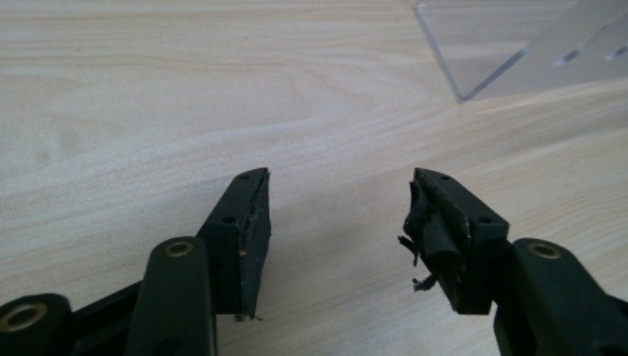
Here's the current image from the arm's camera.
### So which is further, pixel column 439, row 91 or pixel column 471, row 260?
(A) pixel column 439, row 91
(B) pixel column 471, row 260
A

